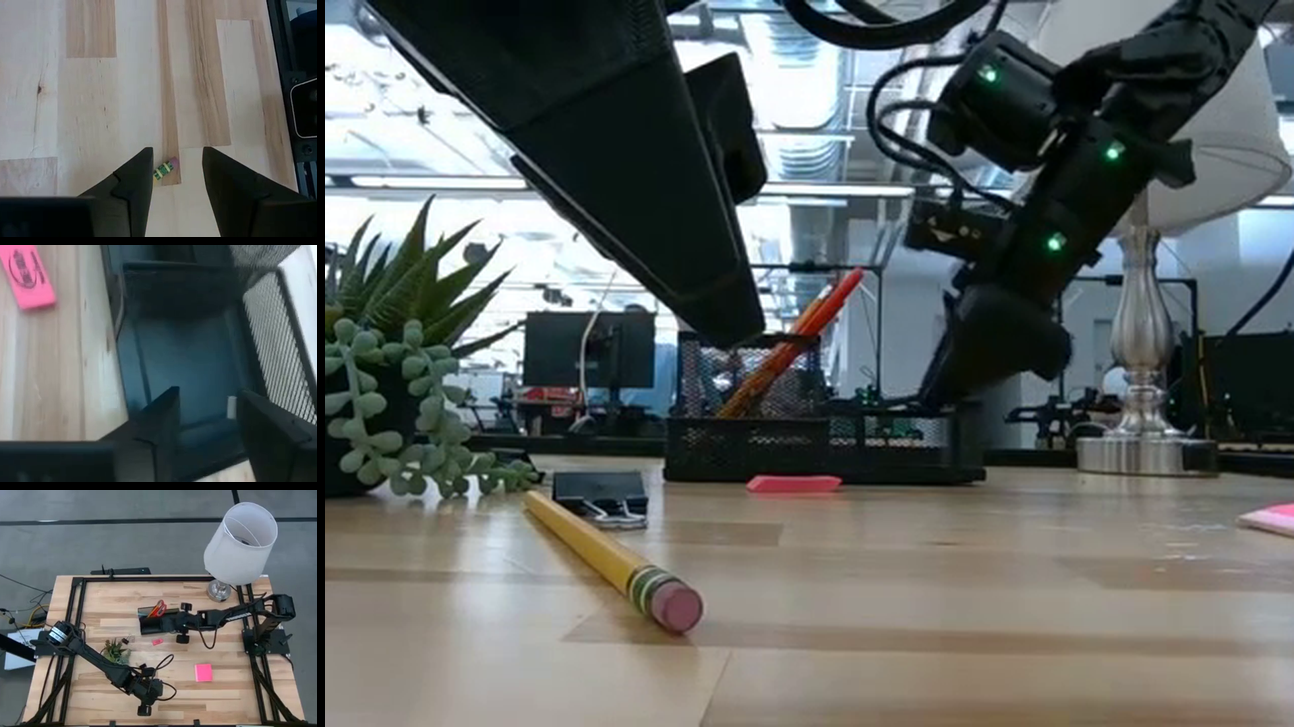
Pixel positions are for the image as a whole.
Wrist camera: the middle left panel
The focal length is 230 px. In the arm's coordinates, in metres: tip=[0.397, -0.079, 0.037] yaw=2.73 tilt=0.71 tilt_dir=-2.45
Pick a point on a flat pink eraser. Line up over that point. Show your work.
Flat pink eraser: at (25, 272)
Where the gripper would land: (173, 401)
Gap right in the picture ≈ -0.096 m
Gap up in the picture ≈ 0.072 m
Picture right, in the arm's axes = (cos(yaw), sin(yaw)) = (cos(2.73), sin(2.73)) = (-0.916, 0.400)
Picture up, in the arm's axes = (-sin(yaw), cos(yaw)) = (-0.400, -0.916)
Move = gap right × picture right + gap up × picture up = -0.096 × (-0.916, 0.400) + 0.072 × (-0.400, -0.916) = (0.059, -0.104) m
Goal = tip + move = (0.397, -0.079) + (0.059, -0.104) = (0.456, -0.183) m
Length of the move = √(0.059² + (-0.104)²) = 0.120 m
Lined up before moving (within 0.02 m)? 0.120 ≥ 0.02, so no
